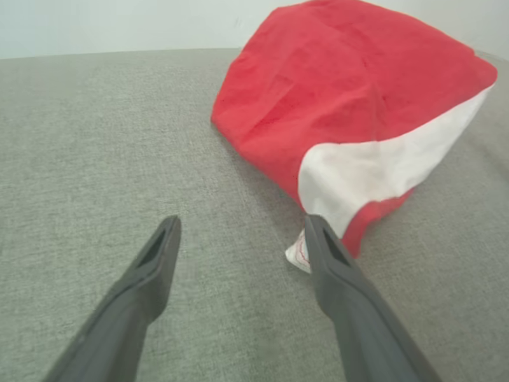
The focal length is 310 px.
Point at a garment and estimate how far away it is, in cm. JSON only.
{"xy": [340, 82], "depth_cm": 19.3}
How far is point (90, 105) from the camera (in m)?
0.26
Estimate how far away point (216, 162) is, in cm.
21.3
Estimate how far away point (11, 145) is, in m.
0.21
